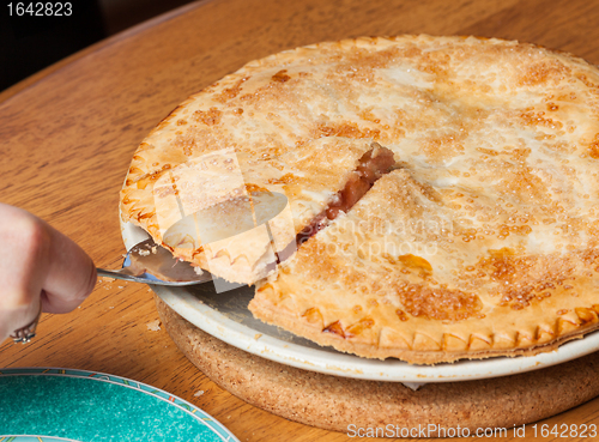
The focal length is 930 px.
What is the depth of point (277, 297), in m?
0.496
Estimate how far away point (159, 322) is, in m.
0.588
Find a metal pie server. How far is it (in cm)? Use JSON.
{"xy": [156, 267], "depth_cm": 53.9}
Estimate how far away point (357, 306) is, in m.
0.488
